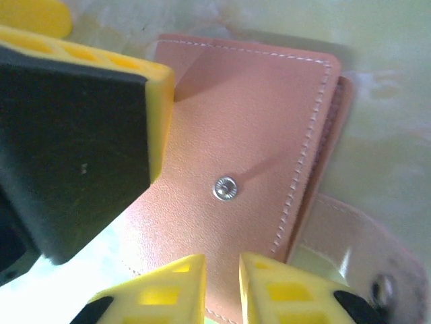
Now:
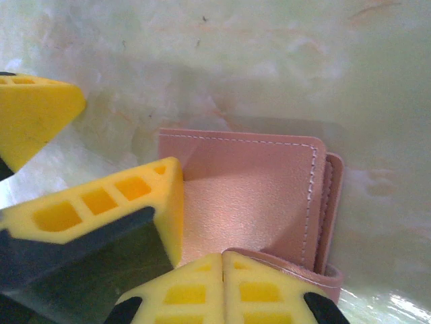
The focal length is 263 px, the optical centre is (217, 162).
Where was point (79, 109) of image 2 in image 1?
[62, 23]
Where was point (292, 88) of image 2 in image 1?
out of view
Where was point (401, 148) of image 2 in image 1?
[410, 46]
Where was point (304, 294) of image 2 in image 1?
on the gripper
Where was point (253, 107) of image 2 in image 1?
[258, 12]
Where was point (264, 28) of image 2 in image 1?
out of view
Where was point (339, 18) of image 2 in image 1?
out of view
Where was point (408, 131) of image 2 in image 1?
[419, 28]
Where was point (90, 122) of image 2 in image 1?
[73, 40]
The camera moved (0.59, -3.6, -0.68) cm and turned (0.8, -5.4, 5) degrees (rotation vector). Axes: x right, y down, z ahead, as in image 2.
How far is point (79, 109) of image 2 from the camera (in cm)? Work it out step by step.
In image 1: (62, 23)
Lens distortion: small
With the camera's turn undone = (62, 23) rotated by (-0.8, 5.4, -5) degrees = (84, 47)
Parallax in y = 47 − 109 = -62 px
Pixels from centre = 47 − 162 = -115 px
Depth = (focal length × move down − pixels from centre × move ahead) ÷ parallax = (263 × (-3.6) − (-115) × (-0.68)) ÷ (-62) = (-946.8 − 78.2) ÷ (-62) = -1025 ÷ (-62) = 16.5 cm
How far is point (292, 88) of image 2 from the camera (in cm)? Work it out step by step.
In image 1: out of view, so can't triangulate
Estimated depth ≈ 9.8 cm
